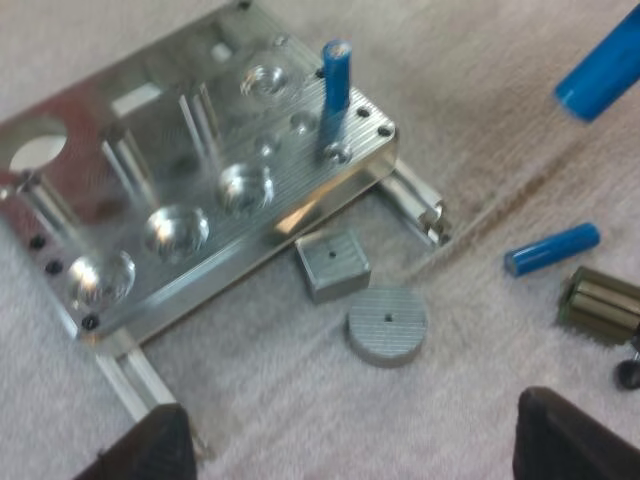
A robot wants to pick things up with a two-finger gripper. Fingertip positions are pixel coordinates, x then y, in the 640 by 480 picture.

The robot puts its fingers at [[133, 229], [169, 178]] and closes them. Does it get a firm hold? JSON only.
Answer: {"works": false, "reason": "misses"}

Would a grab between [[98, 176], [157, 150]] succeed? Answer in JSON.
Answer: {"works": true}

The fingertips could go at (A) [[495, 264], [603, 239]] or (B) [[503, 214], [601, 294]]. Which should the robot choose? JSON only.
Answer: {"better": "A", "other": "blocked"}

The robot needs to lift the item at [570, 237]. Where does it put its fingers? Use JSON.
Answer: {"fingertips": [[495, 271], [604, 234]]}

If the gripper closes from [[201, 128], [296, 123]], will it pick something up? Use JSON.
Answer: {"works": false, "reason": "finger_hits_object"}

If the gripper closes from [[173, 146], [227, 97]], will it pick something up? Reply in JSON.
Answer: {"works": true}

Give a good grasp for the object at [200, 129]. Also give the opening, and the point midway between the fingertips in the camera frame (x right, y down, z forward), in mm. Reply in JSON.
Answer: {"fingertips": [[172, 118], [228, 124]], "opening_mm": 38, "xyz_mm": [-87, -86, 404]}

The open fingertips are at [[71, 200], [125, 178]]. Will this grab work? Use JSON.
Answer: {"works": false, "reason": "finger_hits_object"}

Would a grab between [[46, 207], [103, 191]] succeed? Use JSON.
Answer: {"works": false, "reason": "finger_hits_object"}

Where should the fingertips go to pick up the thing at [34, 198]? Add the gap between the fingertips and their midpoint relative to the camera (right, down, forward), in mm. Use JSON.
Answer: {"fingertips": [[44, 232], [54, 183]], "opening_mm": 35, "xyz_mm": [-172, -27, 373]}

